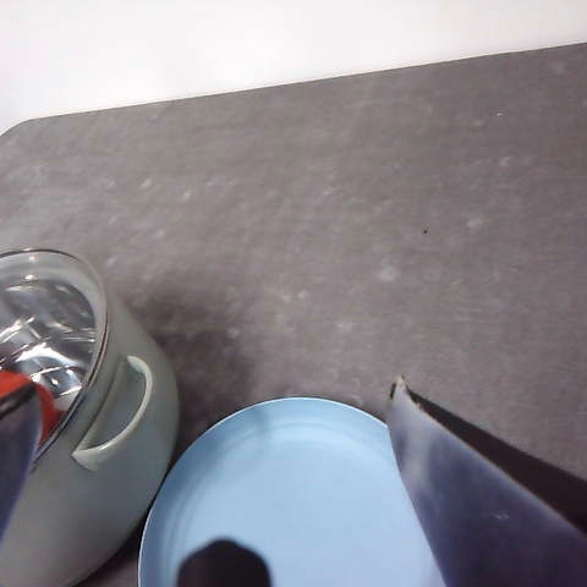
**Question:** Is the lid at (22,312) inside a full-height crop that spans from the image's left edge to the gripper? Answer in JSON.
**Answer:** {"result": "yes"}

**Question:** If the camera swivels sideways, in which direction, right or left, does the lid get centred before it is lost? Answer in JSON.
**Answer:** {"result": "left"}

